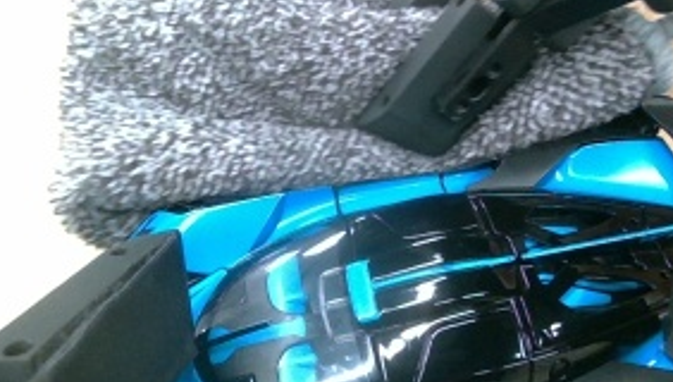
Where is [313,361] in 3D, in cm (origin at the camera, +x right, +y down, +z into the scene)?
(-0.4, 3.1, 9.2)

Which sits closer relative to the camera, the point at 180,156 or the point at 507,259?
the point at 507,259

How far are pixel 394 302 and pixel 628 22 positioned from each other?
79 mm

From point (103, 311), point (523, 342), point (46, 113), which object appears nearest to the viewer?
point (103, 311)

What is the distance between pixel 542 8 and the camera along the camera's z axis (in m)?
0.101

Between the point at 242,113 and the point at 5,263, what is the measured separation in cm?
7.3

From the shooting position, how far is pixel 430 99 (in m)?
0.116

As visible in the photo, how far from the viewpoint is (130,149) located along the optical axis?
11.6 centimetres

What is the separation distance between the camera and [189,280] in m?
0.107

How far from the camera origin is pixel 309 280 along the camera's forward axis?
0.100 m

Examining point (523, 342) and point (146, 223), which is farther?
point (146, 223)

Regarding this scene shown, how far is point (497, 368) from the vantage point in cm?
8.5

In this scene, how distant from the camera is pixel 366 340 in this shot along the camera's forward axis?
0.291 feet

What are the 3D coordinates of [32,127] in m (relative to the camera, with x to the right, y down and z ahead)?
(-0.090, -0.019, 0.163)

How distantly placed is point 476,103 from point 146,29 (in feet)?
0.249

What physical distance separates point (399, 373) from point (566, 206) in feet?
0.165

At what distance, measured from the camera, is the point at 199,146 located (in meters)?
0.116

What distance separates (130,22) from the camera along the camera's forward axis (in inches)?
4.83

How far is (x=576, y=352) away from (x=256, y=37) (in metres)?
0.092

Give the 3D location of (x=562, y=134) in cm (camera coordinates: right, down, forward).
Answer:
(5.2, -1.3, 11.6)

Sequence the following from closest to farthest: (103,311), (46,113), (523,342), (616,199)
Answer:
(103,311)
(523,342)
(616,199)
(46,113)

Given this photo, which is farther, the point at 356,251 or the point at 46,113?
the point at 46,113
